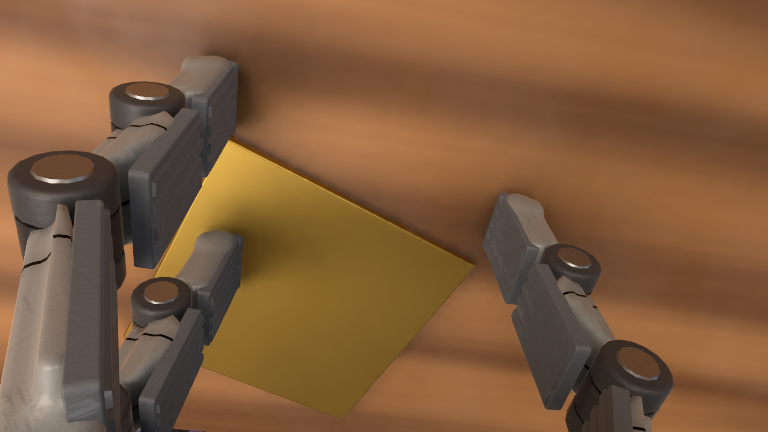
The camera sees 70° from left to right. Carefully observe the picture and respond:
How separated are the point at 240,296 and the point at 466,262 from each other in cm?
7.7

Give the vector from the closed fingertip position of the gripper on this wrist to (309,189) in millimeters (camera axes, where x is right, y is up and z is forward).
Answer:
(-17, 12, 10)

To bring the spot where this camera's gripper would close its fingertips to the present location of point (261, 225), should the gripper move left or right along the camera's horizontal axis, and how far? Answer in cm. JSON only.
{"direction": "left", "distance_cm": 3.3}

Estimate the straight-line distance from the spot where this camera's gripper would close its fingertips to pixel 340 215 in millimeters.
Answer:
18

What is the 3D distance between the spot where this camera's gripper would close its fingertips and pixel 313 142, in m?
0.03

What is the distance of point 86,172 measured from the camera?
83 millimetres

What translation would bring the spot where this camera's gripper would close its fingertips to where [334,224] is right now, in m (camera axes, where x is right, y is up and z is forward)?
(-0.010, 0.002, 0.017)

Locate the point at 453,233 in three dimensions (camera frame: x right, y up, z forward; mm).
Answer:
(23, -6, 177)

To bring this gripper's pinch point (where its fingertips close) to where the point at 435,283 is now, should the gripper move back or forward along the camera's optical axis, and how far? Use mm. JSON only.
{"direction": "forward", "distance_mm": 30}

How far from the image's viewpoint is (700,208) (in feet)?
0.57

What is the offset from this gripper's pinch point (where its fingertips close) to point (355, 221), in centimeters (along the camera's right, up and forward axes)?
(-0.4, 0.3, 1.6)

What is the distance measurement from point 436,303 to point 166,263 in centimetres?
9.1

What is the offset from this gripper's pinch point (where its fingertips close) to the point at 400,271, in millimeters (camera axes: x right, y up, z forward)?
(11, -14, 27)

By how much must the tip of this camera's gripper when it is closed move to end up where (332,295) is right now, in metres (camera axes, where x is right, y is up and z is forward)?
(-0.012, -0.023, 0.031)

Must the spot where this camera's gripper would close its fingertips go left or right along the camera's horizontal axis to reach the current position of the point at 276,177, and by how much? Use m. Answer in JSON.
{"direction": "left", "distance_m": 0.027}

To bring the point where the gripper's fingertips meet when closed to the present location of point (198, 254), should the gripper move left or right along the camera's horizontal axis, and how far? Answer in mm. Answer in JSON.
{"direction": "left", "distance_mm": 49}

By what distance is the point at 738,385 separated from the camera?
220 millimetres

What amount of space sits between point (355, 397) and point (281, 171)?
10.1 cm

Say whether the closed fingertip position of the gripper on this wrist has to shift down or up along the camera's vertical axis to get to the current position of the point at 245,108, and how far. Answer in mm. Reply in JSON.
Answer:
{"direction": "up", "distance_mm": 35}

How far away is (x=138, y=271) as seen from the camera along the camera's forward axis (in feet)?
0.60
